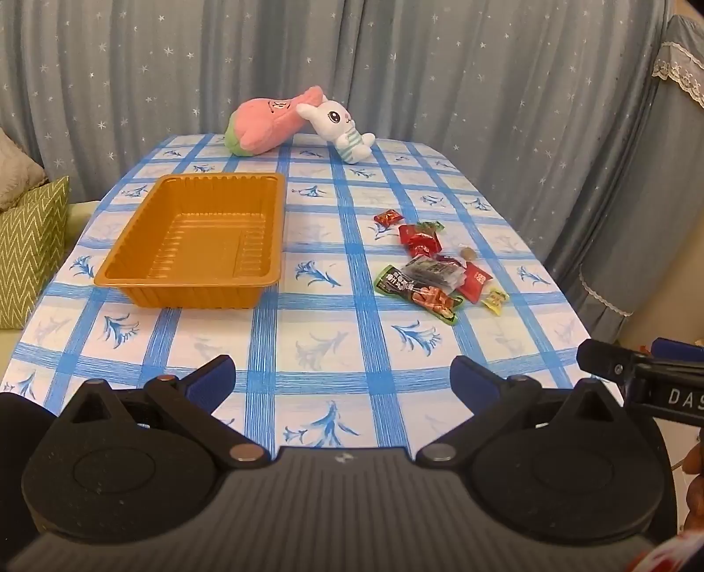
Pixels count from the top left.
Could you estimate how far the long green packet at (416, 293) is from the camera? Roughly is fine. Write numbers in words.
Four hundred one millimetres.
Estimate the distance between the camera and the spot at (163, 127). Roughly is fine. Write numbers in words.
Eight hundred thirty-eight millimetres.
What's the depth of the spot at (582, 174) in this frame? Roughly is fine. Write numbers in words.
Nine hundred ninety-six millimetres.
How much distance separates the camera from the pink plush at (264, 128)? Roughly is fine. Write numbers in words.
Six hundred forty-five millimetres.
In the actual world, the pink plush at (264, 128) is how far from the spot at (264, 246)? Roughly is fine. Write numbers in words.
Three hundred forty-seven millimetres.
Compute the depth of the white rabbit plush at (341, 126) in camera coordinates. Roughly is fine. Write numbers in words.
Six hundred sixty-five millimetres.
